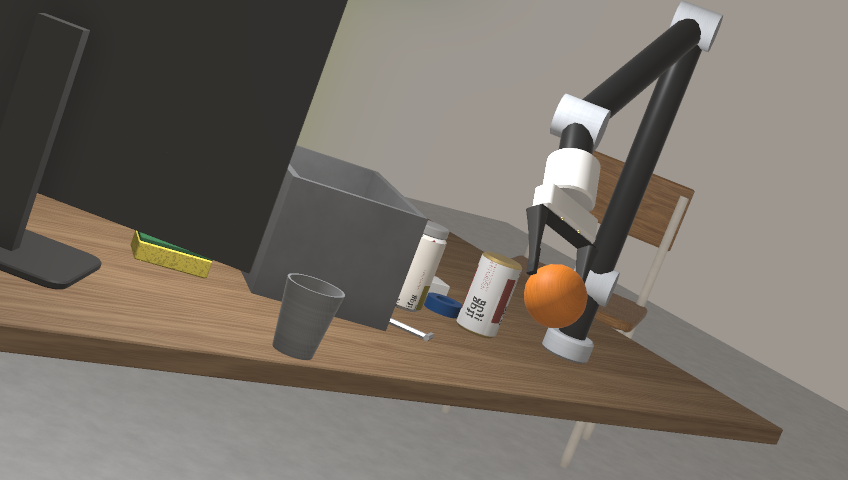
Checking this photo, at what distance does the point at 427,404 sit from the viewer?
12.692 feet

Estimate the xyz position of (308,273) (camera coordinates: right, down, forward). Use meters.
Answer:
(-0.157, 0.046, 1.789)

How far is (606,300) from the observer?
2.073 m

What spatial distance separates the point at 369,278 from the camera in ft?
5.952

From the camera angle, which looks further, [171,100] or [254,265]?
[254,265]

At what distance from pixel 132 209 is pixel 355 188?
0.593 meters

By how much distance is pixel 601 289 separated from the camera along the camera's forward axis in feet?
6.790

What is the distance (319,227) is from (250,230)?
0.254 meters

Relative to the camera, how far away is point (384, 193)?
6.530ft

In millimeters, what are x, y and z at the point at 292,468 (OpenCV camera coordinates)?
(-300, 522, 2999)

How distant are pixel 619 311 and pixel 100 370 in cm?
150.0

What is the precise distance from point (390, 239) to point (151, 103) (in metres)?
0.428

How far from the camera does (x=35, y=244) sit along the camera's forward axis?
1584mm

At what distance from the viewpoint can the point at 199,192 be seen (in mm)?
1525

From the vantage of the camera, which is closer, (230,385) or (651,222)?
(230,385)

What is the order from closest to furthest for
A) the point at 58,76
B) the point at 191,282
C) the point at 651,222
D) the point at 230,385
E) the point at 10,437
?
the point at 58,76, the point at 191,282, the point at 10,437, the point at 230,385, the point at 651,222

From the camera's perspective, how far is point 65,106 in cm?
151.9
